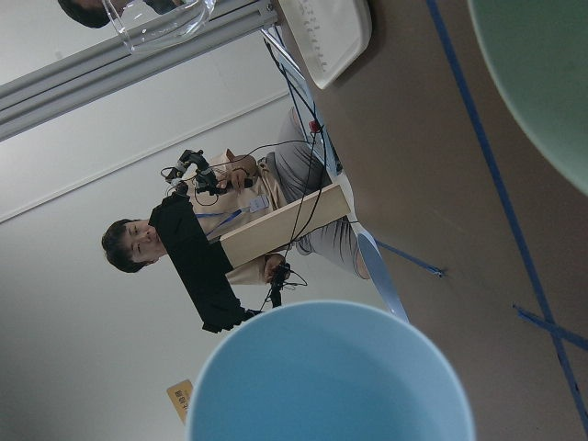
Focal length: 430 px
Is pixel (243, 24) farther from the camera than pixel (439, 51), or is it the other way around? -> Pixel (243, 24) is the farther one.
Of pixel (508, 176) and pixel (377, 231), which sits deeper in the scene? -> Pixel (377, 231) is the farther one.
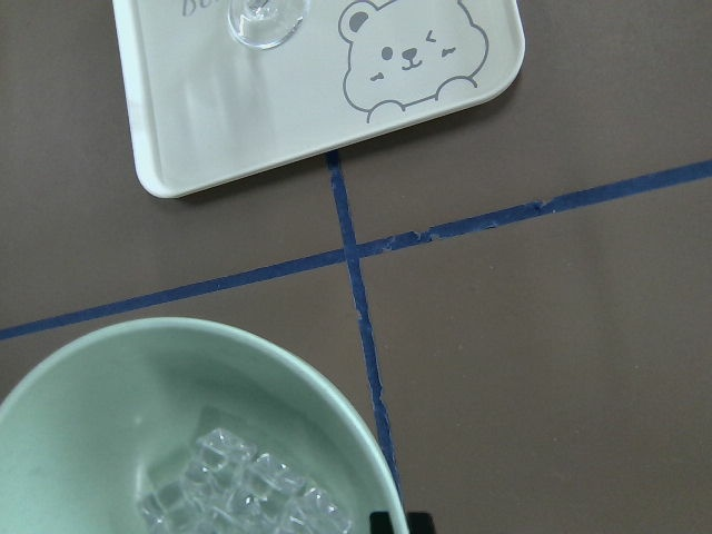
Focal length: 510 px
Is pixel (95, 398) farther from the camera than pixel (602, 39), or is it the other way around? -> Pixel (602, 39) is the farther one.
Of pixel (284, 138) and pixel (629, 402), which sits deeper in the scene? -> Pixel (284, 138) is the farther one.
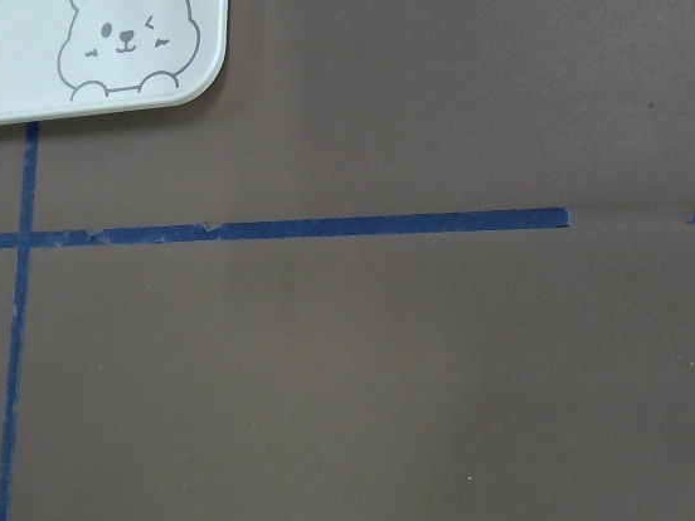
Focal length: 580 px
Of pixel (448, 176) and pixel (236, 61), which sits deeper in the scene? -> Pixel (236, 61) is the farther one.
